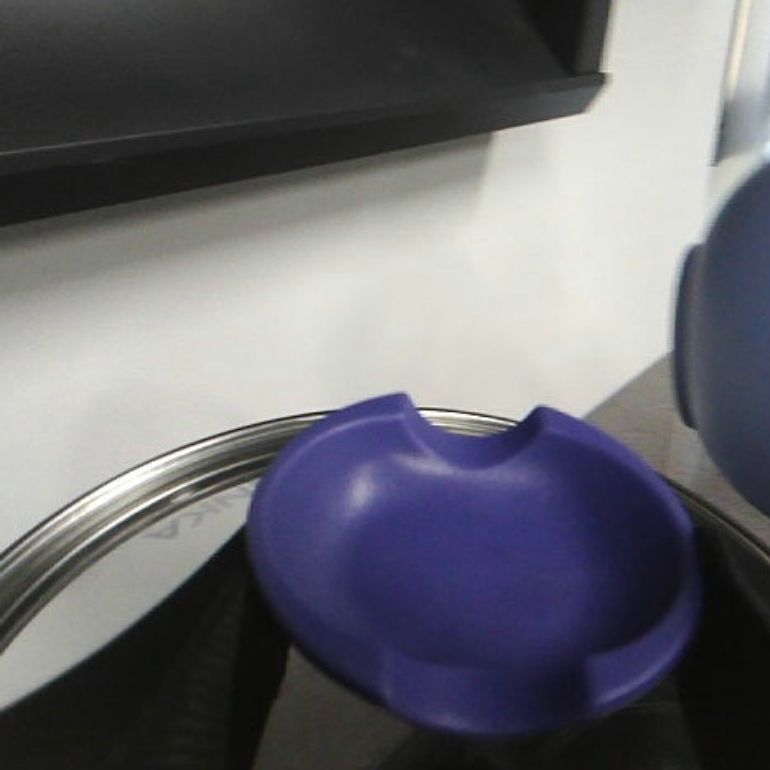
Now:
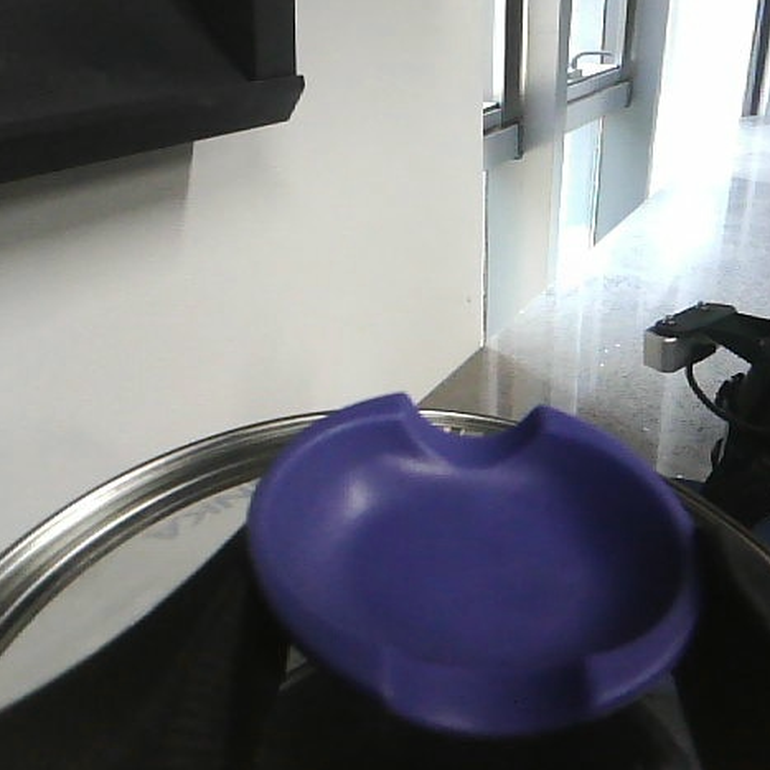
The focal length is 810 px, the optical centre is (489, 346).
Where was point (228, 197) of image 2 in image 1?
[513, 179]
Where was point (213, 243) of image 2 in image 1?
[497, 219]
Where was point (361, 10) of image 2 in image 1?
[636, 18]
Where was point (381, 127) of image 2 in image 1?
[635, 126]
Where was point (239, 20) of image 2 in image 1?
[569, 26]
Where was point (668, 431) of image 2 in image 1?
out of view
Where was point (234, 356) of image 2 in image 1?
[497, 321]
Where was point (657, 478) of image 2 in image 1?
on the gripper
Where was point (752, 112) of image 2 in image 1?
out of view
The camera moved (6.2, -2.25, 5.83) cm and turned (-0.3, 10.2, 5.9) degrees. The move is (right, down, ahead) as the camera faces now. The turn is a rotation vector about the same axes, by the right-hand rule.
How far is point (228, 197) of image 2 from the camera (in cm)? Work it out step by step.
Same point in image 1: (513, 179)
Lens distortion: small
Corrected for the turn = (513, 179) rotated by (0.3, -10.2, -5.9) degrees = (350, 178)
Disparity in x = 350 − 228 = 122 px
Pixels from centre = 350 − 489 = -139 px
Depth = (focal length × move right − pixels from centre × move ahead) ÷ disparity = (810 × 6.2 − (-139) × 5.83) ÷ 122 = (5022 − (-810.37)) ÷ 122 = 5832.37 ÷ 122 = 47.8 cm
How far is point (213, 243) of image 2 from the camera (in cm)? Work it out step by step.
Same point in image 1: (497, 219)
Lens distortion: small
Corrected for the turn = (497, 219) rotated by (0.3, -10.2, -5.9) degrees = (338, 220)
Disparity in x = 338 − 213 = 125 px
Pixels from centre = 338 − 489 = -151 px
Depth = (focal length × move right − pixels from centre × move ahead) ÷ disparity = (810 × 6.2 − (-151) × 5.83) ÷ 125 = (5022 − (-880.33)) ÷ 125 = 5902.33 ÷ 125 = 47.2 cm
